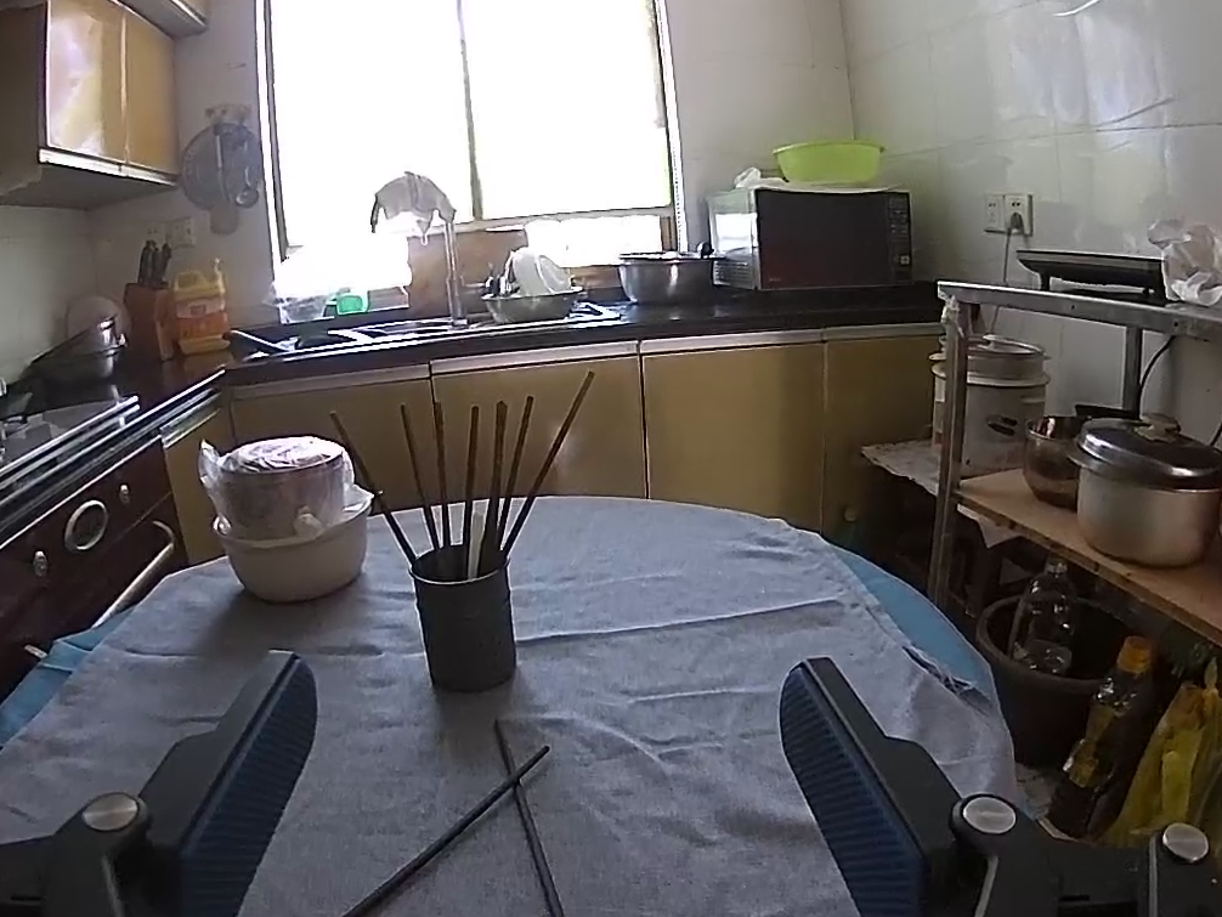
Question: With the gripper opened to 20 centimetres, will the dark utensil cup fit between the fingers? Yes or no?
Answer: yes

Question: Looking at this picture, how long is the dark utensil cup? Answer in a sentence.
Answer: The maximum extent of the dark utensil cup is roughly 12.4 centimetres.

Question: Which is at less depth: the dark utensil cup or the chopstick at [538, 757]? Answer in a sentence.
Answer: Looking at the dark utensil cup and the chopstick at [538, 757], the camera sits closer to the chopstick.

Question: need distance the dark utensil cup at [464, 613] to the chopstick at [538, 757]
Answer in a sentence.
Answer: Measured point to point, the dark utensil cup at [464, 613] and the chopstick at [538, 757] are 13.1 centimetres apart.

